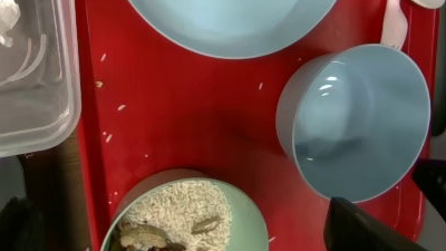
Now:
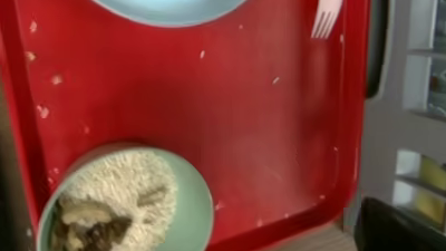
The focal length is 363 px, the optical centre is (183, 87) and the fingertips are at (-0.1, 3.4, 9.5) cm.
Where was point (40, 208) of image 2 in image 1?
[102, 230]
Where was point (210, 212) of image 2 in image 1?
[265, 244]
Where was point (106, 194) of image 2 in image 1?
[162, 220]
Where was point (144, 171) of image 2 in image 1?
[199, 199]
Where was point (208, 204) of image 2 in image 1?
[263, 236]
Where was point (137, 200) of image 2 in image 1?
[192, 228]
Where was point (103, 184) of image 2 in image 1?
[159, 210]
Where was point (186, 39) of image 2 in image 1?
[245, 71]
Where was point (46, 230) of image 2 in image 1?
out of view
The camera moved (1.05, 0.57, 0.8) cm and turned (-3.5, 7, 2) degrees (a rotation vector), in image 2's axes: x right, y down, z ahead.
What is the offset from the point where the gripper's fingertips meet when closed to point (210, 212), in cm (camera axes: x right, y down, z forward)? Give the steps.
In image 1: (265, 244)
Lens distortion: small
Without the rotation = (265, 244) rotated by (3.5, -7, -2) degrees = (223, 213)
Shift in x = 223 - 210 = 13 px
Pixels from centre = 223 - 183 = 40 px
Depth = (focal length × move right - pixels from centre × move ahead) / shift = (363 × 1.05 - 40 × 0.8) / 13 = (381.15 - 32) / 13 = 349.15 / 13 = 26.9 cm
Right of the camera = (x - centre x) × depth / focal length = (210 - 183) × 26.9 / 363 = 2.0 cm
Down from the camera = (y - centre y) × depth / focal length = (212 - 87) × 26.9 / 363 = 9.3 cm
Offset = (right, down, depth) - fingertips = (2.0, 9.3, 26.9) - (-0.1, 3.4, 9.5) = (2.1, 5.9, 17.4) cm
Between the fingers? no
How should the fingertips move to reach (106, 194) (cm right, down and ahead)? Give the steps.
In image 1: (162, 220)
Lens distortion: small
Without the rotation = (162, 220) rotated by (3.5, -7, -2) degrees = (122, 198)
Shift in x = 122 - 106 = 16 px
Pixels from centre = 122 - 183 = -61 px
Depth = (focal length × move right - pixels from centre × move ahead) / shift = (363 × 1.05 - (-61) × 0.8) / 16 = (381.15 - (-48.8)) / 16 = 429.95 / 16 = 26.9 cm
Right of the camera = (x - centre x) × depth / focal length = (106 - 183) × 26.9 / 363 = -5.7 cm
Down from the camera = (y - centre y) × depth / focal length = (194 - 87) × 26.9 / 363 = 7.9 cm
Offset = (right, down, depth) - fingertips = (-5.7, 7.9, 26.9) - (-0.1, 3.4, 9.5) = (-5.6, 4.5, 17.4) cm
Between the fingers? no
